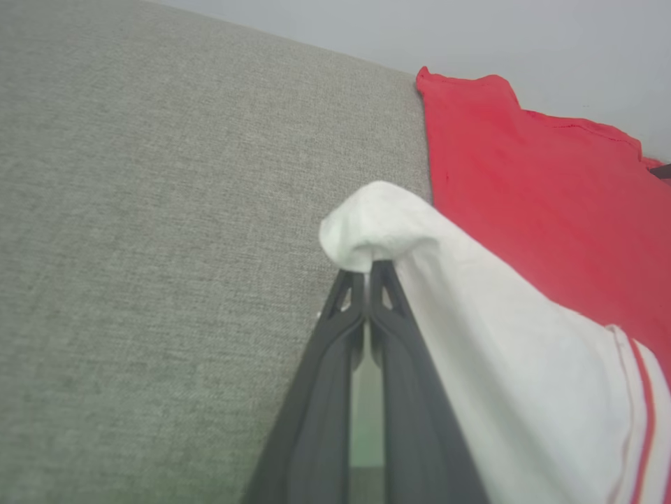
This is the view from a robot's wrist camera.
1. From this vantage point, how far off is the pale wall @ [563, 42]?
424 mm, roughly.
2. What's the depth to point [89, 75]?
The camera is 198 mm from point [89, 75].
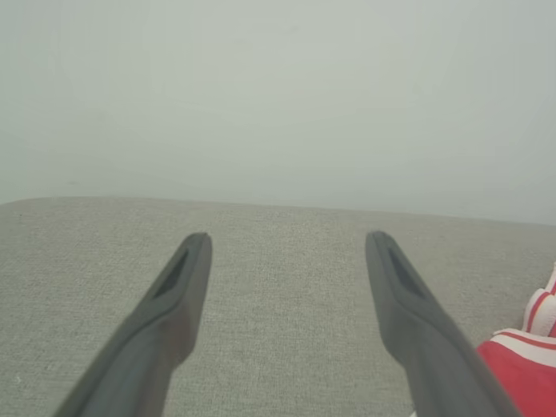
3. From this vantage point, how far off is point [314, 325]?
278 mm, roughly.
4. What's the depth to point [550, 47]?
The camera is 501 mm from point [550, 47].
